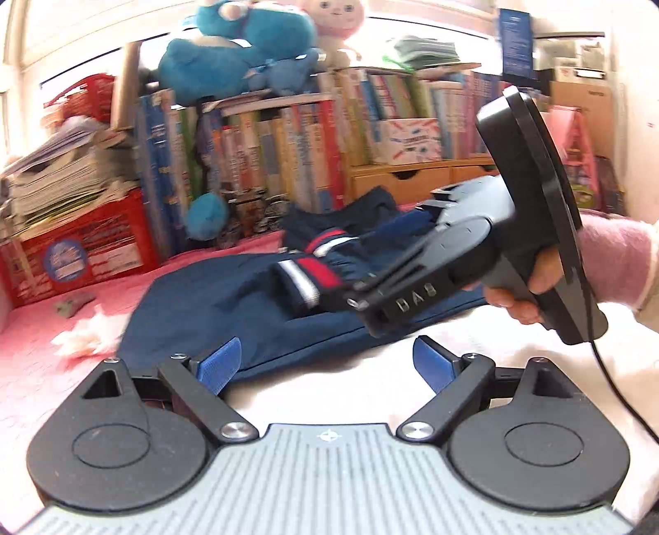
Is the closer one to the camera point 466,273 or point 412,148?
point 466,273

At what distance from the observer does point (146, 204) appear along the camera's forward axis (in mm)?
436

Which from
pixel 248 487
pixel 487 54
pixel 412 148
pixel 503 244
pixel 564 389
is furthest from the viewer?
pixel 487 54

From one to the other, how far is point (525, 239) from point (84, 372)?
1.272 ft

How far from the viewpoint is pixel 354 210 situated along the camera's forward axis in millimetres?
482

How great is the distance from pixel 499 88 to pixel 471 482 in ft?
2.872

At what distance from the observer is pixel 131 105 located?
36.5cm

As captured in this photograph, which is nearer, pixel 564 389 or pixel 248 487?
pixel 248 487

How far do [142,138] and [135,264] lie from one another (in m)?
0.210

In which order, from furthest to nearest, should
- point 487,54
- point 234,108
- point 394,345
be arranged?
point 487,54 > point 234,108 > point 394,345

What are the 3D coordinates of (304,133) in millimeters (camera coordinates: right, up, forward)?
(-44, 246, 534)

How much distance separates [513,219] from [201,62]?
509mm

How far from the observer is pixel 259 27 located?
415 mm

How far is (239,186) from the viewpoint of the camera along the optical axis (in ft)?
1.710

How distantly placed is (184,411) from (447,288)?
115 mm

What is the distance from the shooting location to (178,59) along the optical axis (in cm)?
36.8

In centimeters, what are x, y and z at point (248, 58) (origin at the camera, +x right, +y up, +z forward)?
(-14.1, 37.0, 44.4)

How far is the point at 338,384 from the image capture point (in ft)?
0.651

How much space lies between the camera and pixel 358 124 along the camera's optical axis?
23.18 inches

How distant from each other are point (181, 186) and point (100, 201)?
0.151 m

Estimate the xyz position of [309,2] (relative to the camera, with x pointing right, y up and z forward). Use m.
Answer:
(-0.041, 0.565, 0.477)

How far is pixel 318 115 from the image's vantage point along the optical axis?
52.3 centimetres
